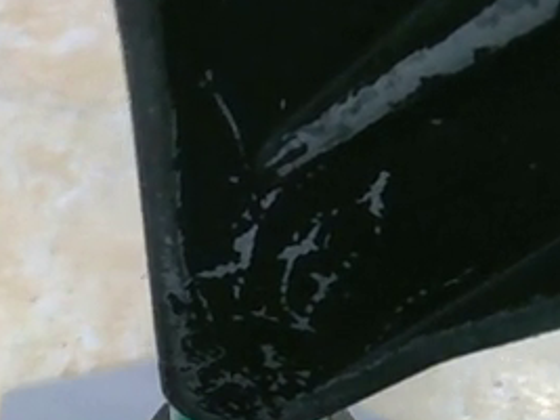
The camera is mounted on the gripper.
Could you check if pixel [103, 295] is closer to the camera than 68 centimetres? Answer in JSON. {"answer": true}
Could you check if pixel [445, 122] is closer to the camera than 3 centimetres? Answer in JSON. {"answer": false}
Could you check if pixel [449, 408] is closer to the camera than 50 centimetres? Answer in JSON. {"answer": true}
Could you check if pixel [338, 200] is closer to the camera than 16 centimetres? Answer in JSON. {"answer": true}
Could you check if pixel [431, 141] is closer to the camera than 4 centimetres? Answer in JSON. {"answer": false}
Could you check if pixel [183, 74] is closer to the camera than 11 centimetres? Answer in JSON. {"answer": true}
